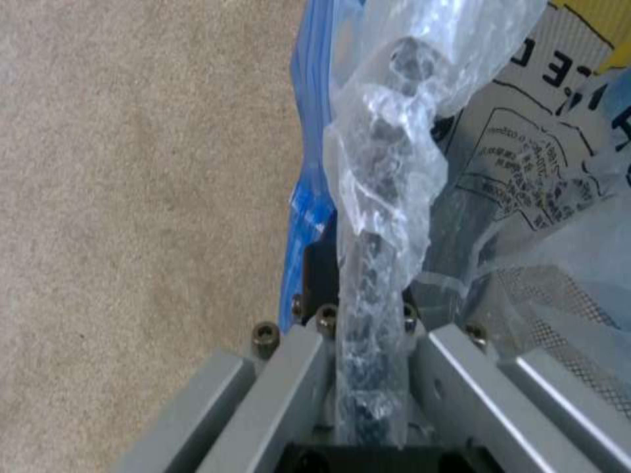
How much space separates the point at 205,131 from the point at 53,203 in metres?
0.192

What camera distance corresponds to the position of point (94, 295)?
1.205 ft

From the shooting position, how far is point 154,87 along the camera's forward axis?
1.188 feet

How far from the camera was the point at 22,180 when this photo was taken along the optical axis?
1.222 feet

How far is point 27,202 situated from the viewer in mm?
372

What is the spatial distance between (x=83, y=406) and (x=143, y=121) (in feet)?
0.843

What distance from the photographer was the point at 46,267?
14.59 inches

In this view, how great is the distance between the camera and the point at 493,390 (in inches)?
2.99

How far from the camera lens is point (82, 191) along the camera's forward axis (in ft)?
1.207

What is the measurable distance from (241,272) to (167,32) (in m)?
0.221

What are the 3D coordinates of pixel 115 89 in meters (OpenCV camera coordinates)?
(-0.230, -0.128, 0.365)

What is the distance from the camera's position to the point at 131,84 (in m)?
0.364

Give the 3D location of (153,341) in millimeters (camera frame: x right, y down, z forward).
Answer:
(-185, 88, 364)

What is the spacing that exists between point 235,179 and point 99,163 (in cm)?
16.1
